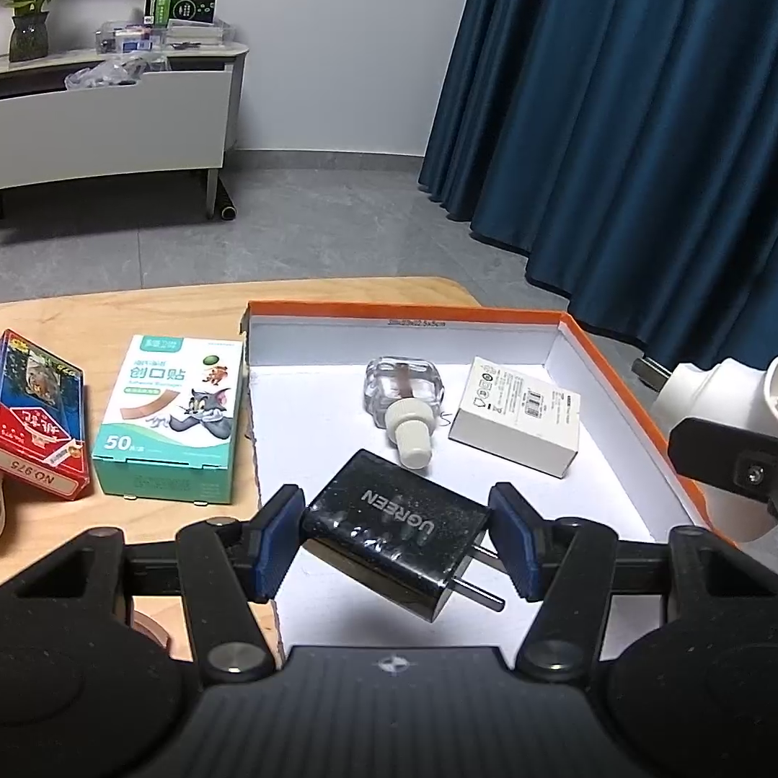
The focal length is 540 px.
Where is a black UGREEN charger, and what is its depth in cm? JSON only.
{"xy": [386, 523], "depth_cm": 13.5}
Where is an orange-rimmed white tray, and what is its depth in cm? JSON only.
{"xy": [400, 314], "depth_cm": 34.5}
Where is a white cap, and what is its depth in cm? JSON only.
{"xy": [410, 434], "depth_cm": 28.7}
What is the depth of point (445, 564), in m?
0.127
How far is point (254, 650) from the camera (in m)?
0.063
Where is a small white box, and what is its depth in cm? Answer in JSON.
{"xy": [515, 419], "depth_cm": 30.9}
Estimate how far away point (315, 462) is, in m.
0.289
